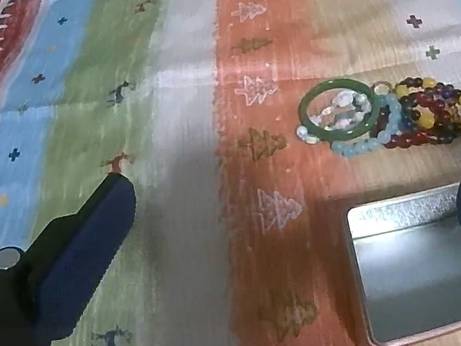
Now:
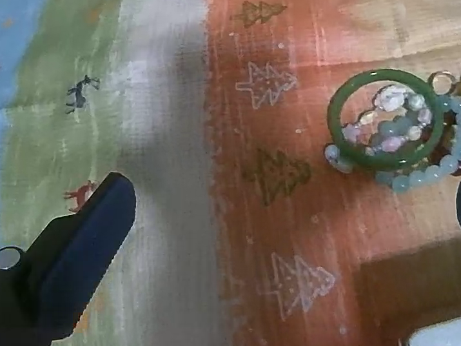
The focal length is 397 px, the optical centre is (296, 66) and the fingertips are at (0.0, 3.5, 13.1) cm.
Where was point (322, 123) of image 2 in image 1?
[294, 114]
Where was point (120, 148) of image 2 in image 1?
[149, 129]
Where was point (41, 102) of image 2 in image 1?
[85, 101]
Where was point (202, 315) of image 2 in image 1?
[206, 229]
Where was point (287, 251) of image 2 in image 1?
[269, 188]
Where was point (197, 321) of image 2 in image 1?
[201, 237]
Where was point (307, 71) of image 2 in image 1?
[285, 82]
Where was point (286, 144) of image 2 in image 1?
[269, 126]
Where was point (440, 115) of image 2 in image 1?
[378, 106]
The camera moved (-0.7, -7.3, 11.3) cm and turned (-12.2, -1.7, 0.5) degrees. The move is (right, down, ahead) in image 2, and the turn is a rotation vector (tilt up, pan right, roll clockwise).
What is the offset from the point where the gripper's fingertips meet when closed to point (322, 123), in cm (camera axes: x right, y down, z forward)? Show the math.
In image 1: (294, 114)
Lens distortion: small
Without the rotation = (294, 114) rotated by (12.2, 1.7, -0.5) degrees = (306, 29)
Shift in y = 29 - 123 = -94 px
Pixels from centre = 29 - 66 = -37 px
Depth = (focal length * move down - pixels from centre * move ahead) / shift = (397 * (-7.3) - (-37) * 11.3) / (-94) = (-2898.1 - (-418.1)) / (-94) = -2480 / (-94) = 26.4 cm
Right of the camera = (x - centre x) * depth / focal length = (322 - 296) * 26.4 / 397 = 1.7 cm
Down from the camera = (y - centre y) * depth / focal length = (123 - 66) * 26.4 / 397 = 3.8 cm
From the fingertips = (right, down, depth) - fingertips = (1.7, 3.8, 26.4) - (0.0, 3.5, 13.1) = (1.7, 0.3, 13.3) cm
Would closing now pinch that exact spot? no
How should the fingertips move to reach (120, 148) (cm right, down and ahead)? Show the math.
In image 1: (149, 129)
Lens distortion: noticeable, but triangulation still works here
Without the rotation = (149, 129) rotated by (12.2, 1.7, -0.5) degrees = (164, 45)
Shift in y = 45 - 148 = -103 px
Pixels from centre = 45 - 66 = -21 px
Depth = (focal length * move down - pixels from centre * move ahead) / shift = (397 * (-7.3) - (-21) * 11.3) / (-103) = (-2898.1 - (-237.3)) / (-103) = -2660.8 / (-103) = 25.8 cm
Right of the camera: about -12.5 cm
Down from the camera: about 5.8 cm
From the fingertips = (right, down, depth) - fingertips = (-12.5, 5.8, 25.8) - (0.0, 3.5, 13.1) = (-12.5, 2.3, 12.7) cm
Would closing now pinch that exact spot? no
